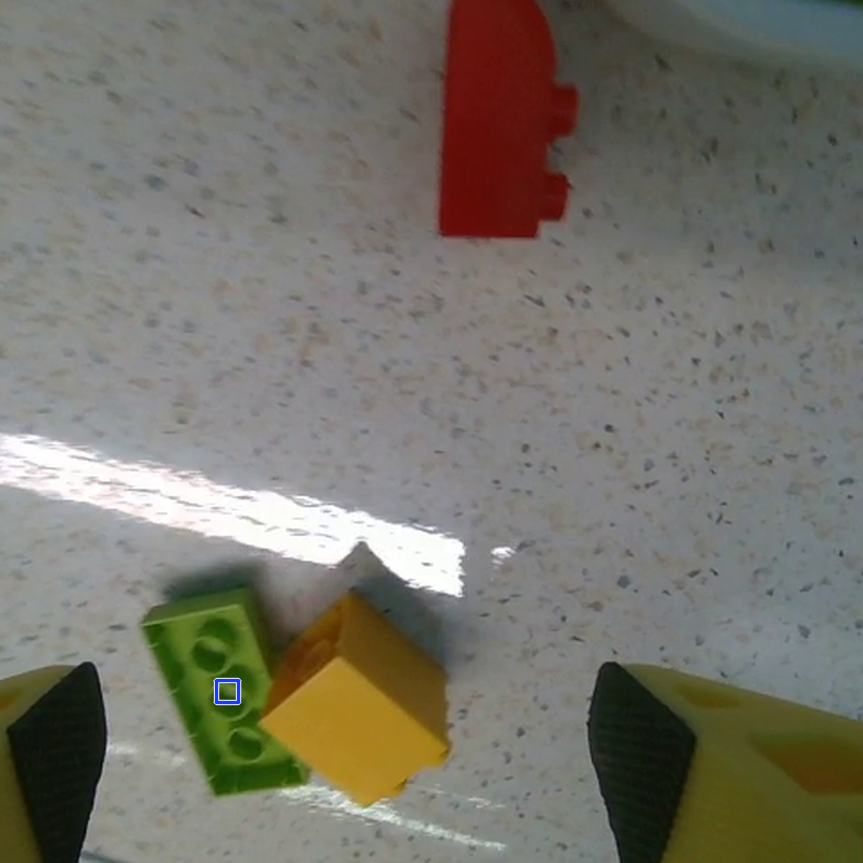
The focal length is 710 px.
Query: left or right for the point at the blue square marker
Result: Left
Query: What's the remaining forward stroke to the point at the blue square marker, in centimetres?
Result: About 8.5 cm
